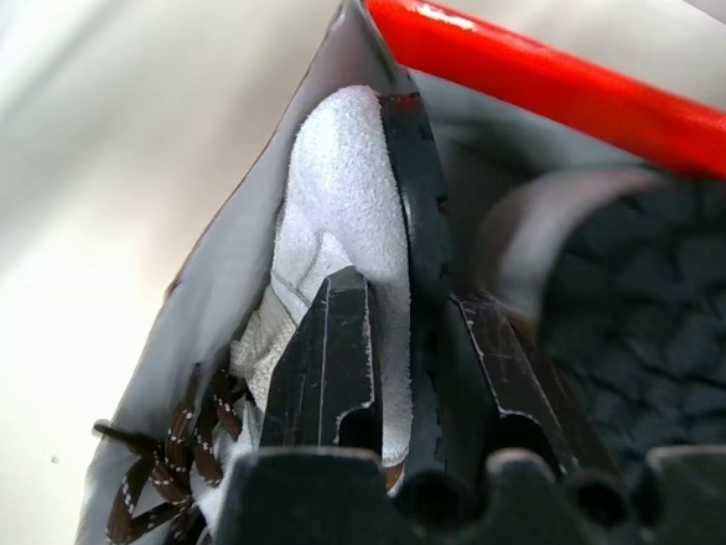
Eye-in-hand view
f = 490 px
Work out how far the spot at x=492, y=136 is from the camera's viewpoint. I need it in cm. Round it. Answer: 15 cm.
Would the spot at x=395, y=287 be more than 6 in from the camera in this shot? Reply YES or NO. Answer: NO.
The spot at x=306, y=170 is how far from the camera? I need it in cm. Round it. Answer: 11 cm.
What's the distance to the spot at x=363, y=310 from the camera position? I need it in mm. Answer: 84 mm.
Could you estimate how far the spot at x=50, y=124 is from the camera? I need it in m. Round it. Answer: 0.20 m.
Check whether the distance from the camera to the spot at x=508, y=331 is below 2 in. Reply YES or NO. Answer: NO.
